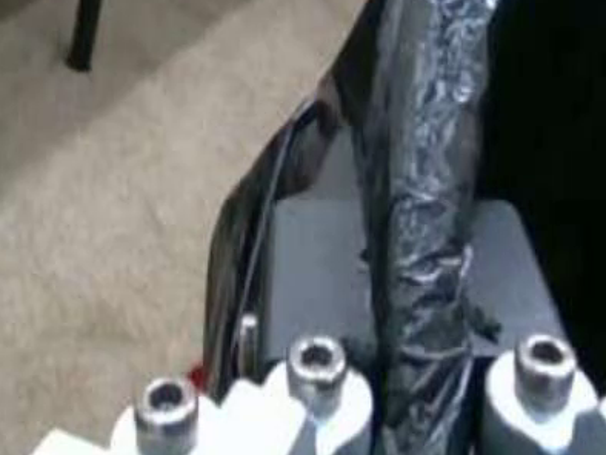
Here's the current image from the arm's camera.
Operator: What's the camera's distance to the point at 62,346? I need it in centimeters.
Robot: About 58.7 centimeters
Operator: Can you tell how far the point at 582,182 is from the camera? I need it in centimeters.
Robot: About 20.5 centimeters
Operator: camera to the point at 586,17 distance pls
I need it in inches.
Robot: About 6.9 inches
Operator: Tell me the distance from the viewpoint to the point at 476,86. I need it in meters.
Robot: About 0.103 meters
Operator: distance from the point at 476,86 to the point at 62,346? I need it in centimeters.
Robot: About 53.4 centimeters
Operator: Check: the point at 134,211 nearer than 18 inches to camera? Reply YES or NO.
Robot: NO
